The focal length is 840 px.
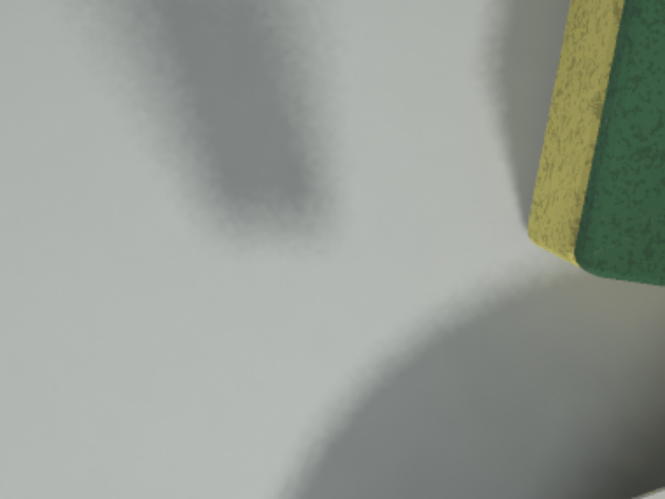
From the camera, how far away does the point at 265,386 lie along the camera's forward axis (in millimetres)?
153

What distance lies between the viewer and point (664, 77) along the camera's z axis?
0.115 metres

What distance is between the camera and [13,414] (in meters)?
0.152

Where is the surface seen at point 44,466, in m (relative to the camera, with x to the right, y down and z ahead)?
(-0.054, 0.040, 0.154)

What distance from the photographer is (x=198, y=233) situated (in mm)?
148

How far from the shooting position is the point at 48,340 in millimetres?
150

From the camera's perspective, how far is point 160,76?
0.472ft

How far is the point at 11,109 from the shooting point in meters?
0.144

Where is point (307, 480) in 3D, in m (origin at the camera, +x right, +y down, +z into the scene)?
(-0.005, 0.043, 0.156)

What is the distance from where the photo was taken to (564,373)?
0.155m

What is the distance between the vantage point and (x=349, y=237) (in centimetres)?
14.9

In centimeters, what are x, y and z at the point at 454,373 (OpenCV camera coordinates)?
(2.2, 2.3, 15.4)
